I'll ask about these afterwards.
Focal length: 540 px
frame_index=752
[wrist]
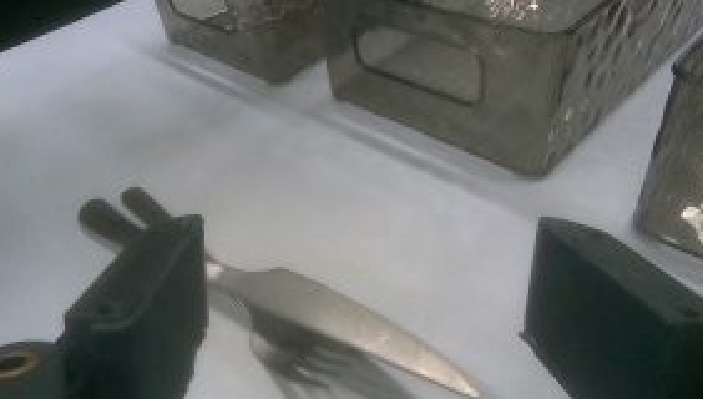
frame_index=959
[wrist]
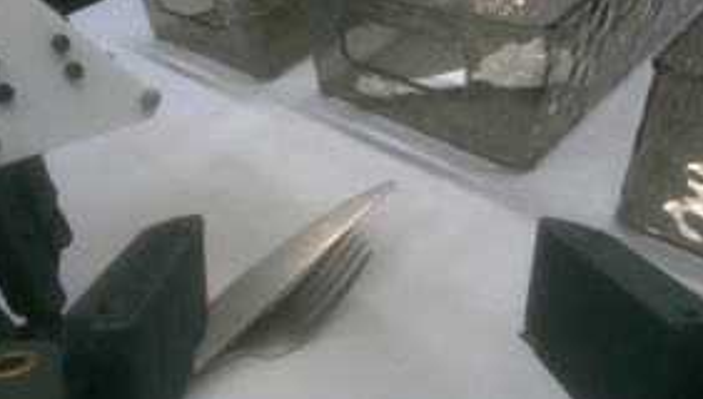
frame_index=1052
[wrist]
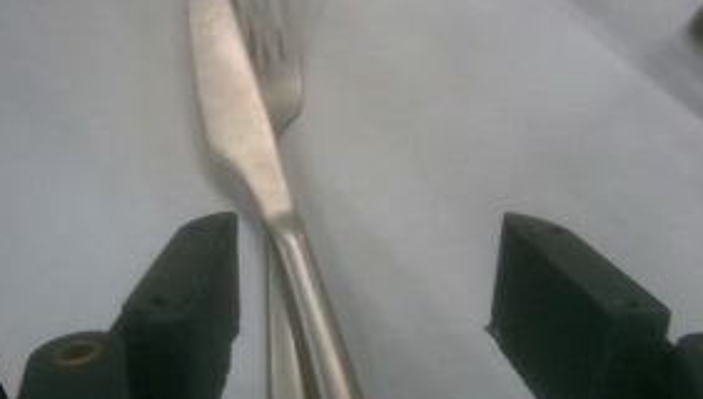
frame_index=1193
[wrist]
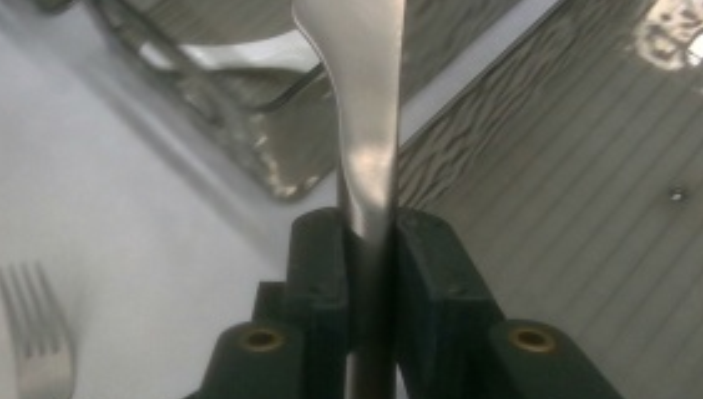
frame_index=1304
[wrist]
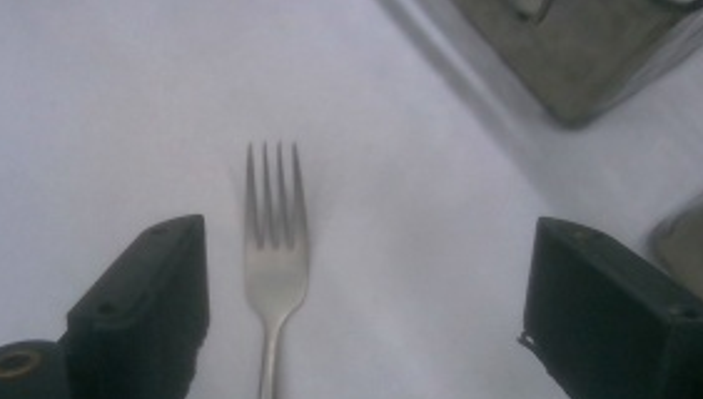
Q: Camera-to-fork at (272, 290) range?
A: 20.0 centimetres, roughly.
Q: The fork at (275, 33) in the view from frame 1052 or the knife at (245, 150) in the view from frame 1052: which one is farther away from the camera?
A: The fork sits farther back.
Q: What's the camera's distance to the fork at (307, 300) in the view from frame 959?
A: Close to 23.1 centimetres.
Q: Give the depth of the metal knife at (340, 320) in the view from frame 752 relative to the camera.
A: Depth: 22.4 centimetres.
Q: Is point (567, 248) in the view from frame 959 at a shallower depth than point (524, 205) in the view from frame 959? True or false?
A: True
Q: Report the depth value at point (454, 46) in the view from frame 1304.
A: About 22.9 centimetres from the camera.
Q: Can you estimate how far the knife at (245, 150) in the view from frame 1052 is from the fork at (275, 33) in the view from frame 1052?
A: Best guess: 5.6 centimetres.
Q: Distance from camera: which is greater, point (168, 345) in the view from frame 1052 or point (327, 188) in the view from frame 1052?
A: Point (327, 188) in the view from frame 1052, by depth.
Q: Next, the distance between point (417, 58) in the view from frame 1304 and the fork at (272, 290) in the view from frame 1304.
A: About 11.1 centimetres, straight-line.
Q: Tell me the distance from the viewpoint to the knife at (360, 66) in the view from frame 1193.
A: 9.8 centimetres.
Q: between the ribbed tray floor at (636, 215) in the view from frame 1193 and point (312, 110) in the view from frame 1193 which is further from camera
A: the ribbed tray floor at (636, 215) in the view from frame 1193
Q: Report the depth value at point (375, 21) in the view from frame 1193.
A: Roughly 9.6 centimetres.
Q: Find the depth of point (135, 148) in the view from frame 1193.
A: 26.1 centimetres, roughly.
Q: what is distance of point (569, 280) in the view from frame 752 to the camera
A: 9.0 centimetres or so.
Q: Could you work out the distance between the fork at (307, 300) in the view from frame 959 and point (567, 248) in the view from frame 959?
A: Close to 15.5 centimetres.
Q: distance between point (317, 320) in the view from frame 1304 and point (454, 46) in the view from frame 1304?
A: 12.5 centimetres or so.
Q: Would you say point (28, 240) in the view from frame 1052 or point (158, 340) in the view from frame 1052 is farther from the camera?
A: Point (28, 240) in the view from frame 1052, I'd say.
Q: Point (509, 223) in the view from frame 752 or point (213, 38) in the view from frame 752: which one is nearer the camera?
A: It's point (509, 223) in the view from frame 752.
